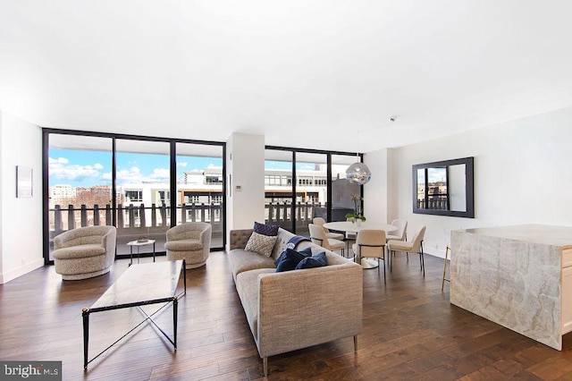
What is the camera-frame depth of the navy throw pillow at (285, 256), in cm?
252.3
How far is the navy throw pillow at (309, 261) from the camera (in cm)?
206.2
